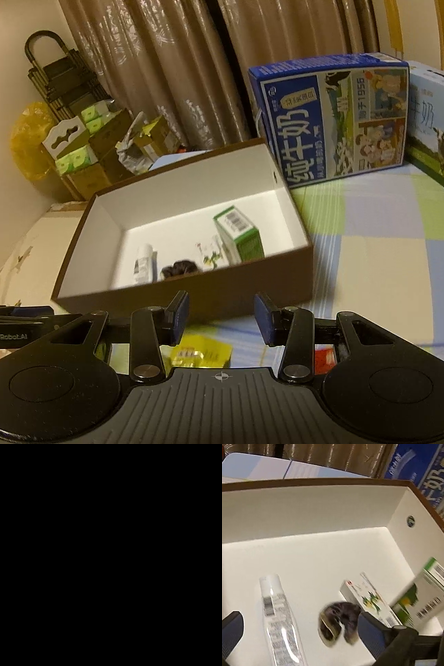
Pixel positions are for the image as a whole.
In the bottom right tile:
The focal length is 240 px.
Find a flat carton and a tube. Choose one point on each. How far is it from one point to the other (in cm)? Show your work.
Flat carton: at (367, 602), depth ≈ 31.7 cm
Tube: at (282, 623), depth ≈ 29.3 cm
Offset across the image ≈ 11.8 cm
Depth offset = 31.7 − 29.3 = 2.4 cm
Distance = √(offset across the image² + depth offset²) = √(11.8² + 2.4²) = 12.0 cm
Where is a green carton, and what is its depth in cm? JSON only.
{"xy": [425, 594], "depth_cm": 26.4}
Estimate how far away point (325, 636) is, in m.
0.297
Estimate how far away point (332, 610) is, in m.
0.300
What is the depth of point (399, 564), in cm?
40.7
